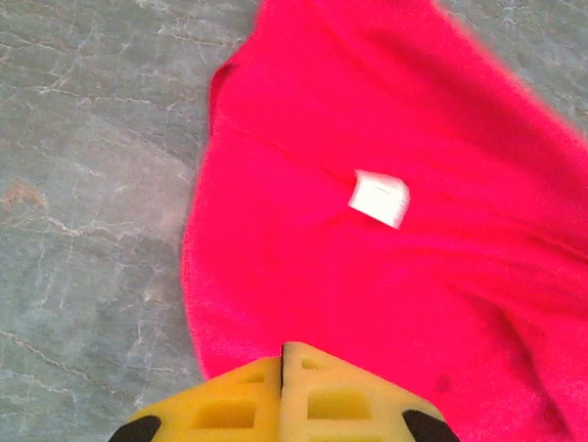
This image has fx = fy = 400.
From the viewpoint of this photo, the surface at column 574, row 418 is 26.0 cm away.
From the look of it, the surface at column 506, row 404 is 26.0 cm from the camera.
Of the surface at column 44, row 55 and the surface at column 202, row 401, the one in front from the camera's view is the surface at column 202, row 401.
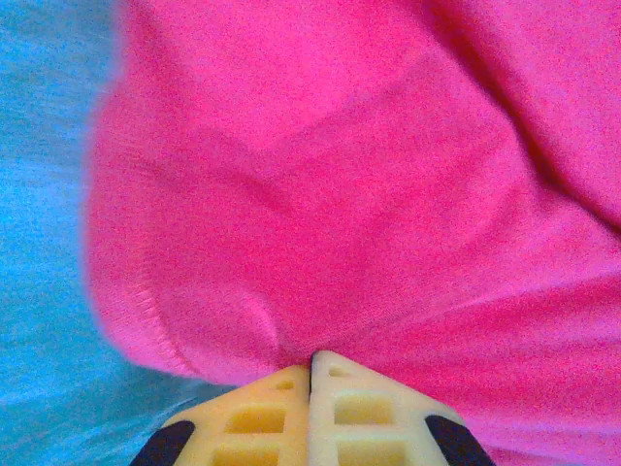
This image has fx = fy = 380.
From the viewpoint of this photo, the surface at column 312, row 62 is 13.5 cm away.
From the look of it, the surface at column 219, row 433 is 6.2 cm from the camera.
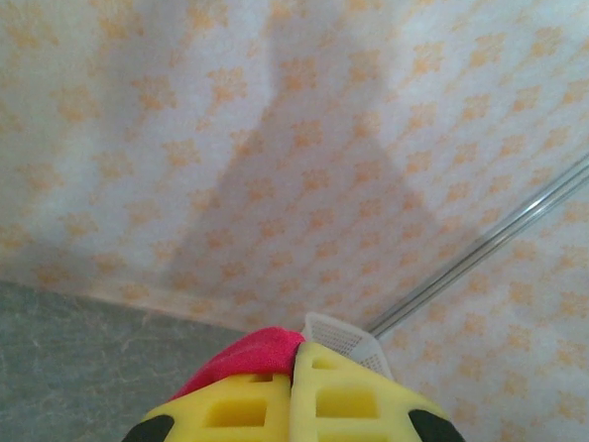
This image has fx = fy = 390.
From the viewpoint of this photo, the surface at column 143, row 326 is 72.4 cm away.
From the look of it, the surface at column 499, row 32 is 55.0 cm from the camera.
